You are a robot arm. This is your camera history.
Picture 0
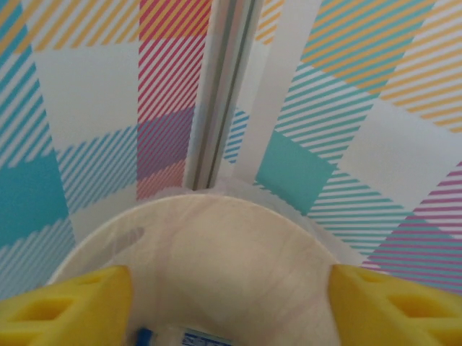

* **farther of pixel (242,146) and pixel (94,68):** pixel (242,146)
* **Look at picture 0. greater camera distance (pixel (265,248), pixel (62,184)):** pixel (265,248)
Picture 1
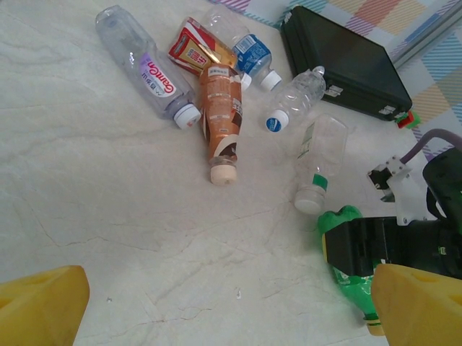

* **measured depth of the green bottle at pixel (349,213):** 39.7 cm
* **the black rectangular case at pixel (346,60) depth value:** 57.5 cm
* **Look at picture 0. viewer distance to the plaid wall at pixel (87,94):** 24.0 cm
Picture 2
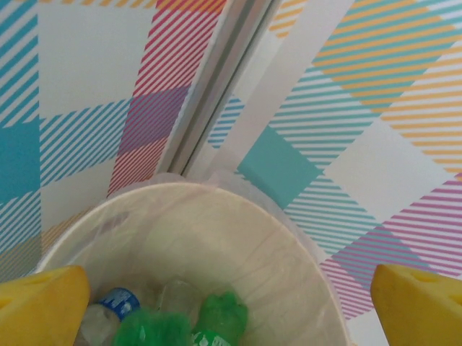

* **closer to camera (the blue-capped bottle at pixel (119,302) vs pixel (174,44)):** pixel (174,44)
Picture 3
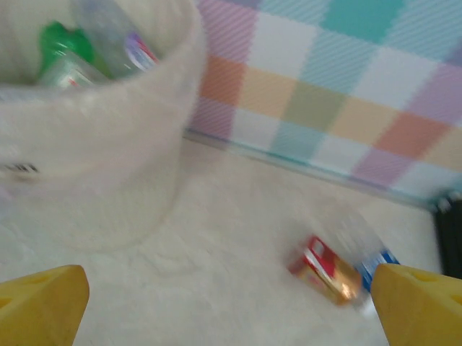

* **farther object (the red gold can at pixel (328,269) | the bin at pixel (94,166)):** the red gold can
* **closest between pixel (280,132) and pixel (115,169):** pixel (115,169)
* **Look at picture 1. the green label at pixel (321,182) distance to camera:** 40.3 cm
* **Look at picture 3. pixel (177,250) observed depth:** 43.5 cm
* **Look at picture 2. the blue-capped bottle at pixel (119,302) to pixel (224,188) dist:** 17.8 cm
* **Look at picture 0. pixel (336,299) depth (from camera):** 8.7 cm
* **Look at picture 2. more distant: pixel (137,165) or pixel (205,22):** pixel (137,165)
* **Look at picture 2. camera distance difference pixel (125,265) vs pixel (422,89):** 10.2 cm
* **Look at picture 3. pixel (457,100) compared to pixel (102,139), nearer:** pixel (102,139)
